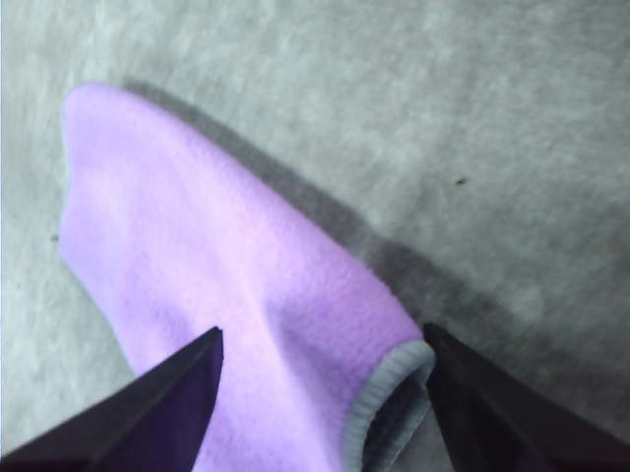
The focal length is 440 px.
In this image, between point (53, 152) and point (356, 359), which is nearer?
point (356, 359)

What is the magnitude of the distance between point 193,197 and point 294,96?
5.6 cm

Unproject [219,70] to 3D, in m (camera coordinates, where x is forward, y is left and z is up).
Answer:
(0.204, 0.048, 0.075)

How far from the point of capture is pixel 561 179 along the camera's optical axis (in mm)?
109

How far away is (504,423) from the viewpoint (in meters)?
0.080

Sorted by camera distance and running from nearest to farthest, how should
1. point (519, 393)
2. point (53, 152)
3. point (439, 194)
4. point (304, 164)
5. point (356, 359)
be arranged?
point (519, 393) → point (356, 359) → point (439, 194) → point (304, 164) → point (53, 152)

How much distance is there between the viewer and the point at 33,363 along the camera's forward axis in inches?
11.53

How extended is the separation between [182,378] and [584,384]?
89 mm

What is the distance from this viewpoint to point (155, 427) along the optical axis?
8.3 cm

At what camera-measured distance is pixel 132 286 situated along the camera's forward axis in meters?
0.206

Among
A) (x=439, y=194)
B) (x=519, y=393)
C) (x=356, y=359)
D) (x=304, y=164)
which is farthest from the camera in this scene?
(x=304, y=164)

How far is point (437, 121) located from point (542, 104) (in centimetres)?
2.8

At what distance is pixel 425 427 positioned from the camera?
0.123 meters

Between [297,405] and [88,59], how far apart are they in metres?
0.281

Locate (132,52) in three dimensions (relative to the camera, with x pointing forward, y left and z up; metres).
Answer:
(0.260, 0.111, 0.106)

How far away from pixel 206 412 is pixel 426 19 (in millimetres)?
129

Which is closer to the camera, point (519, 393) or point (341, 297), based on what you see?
point (519, 393)

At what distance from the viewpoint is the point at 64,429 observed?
7.5 centimetres

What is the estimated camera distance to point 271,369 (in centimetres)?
14.6

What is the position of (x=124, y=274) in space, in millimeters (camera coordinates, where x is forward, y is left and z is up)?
(212, 94, -19)

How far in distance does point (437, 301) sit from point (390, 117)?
60mm

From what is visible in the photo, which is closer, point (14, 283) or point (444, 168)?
point (444, 168)

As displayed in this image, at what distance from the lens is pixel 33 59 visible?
370 millimetres
